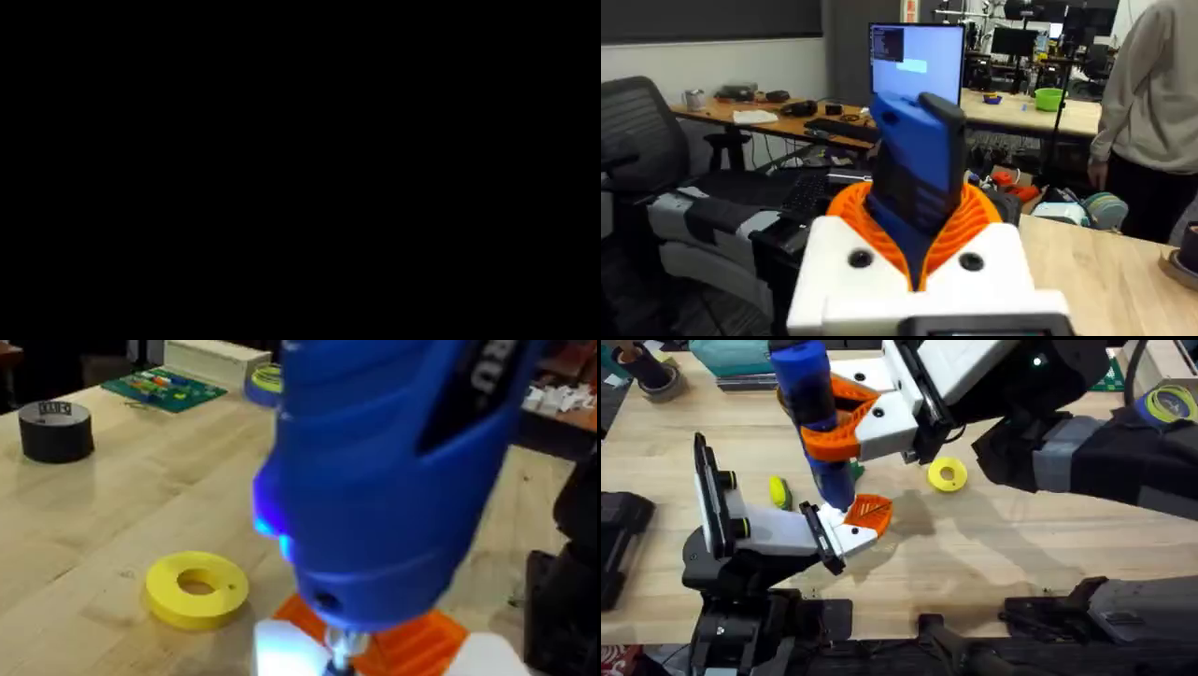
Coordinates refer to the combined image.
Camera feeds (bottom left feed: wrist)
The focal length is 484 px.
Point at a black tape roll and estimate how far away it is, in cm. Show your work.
Position in the image: (57, 430)
Opposite edges: (21, 435), (91, 428)
Size in pixels = sqrt((91 - 21)**2 + (435 - 428)**2) = 70 px
Physical size ~ 8.2 cm
Distance from the camera = focal length * physical size / size in pixels = 484 * 8.2 / 70 = 56.7 cm
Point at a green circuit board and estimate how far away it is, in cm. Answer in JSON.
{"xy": [160, 386], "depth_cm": 86.2}
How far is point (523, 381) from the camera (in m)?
0.098
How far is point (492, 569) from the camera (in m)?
0.529
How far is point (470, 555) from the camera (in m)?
0.547
